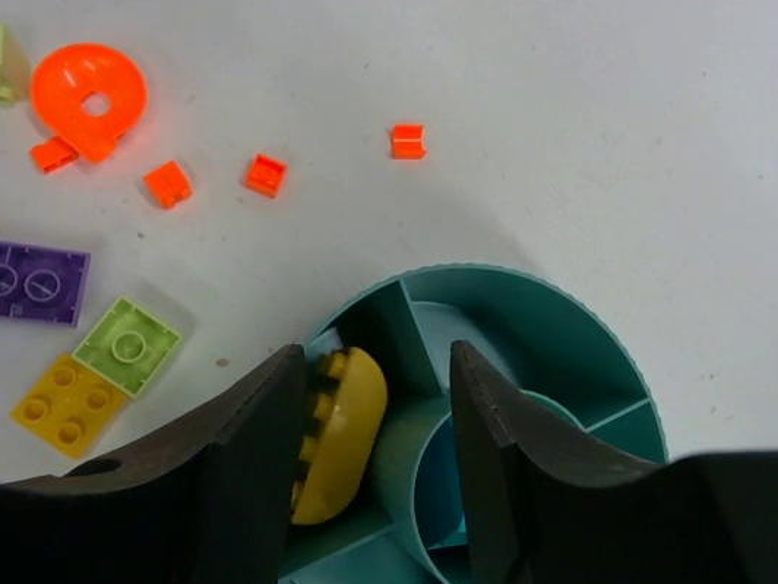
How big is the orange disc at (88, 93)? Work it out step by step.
Physical size ≈ 4.7 cm
Edges: (46, 58), (131, 128)
Apparent size = √((131 - 46)² + (128 - 58)²) = 110 px
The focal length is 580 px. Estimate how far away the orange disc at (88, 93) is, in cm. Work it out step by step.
Depth = focal length × physical size / apparent size = 580 × 4.7 / 110 = 24.8 cm
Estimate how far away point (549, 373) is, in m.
0.257
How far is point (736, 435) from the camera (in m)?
0.331
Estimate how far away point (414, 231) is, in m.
0.303
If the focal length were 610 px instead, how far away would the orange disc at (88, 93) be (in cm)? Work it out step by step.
Depth = focal length × physical size / apparent size = 610 × 4.7 / 110 = 26.1 cm
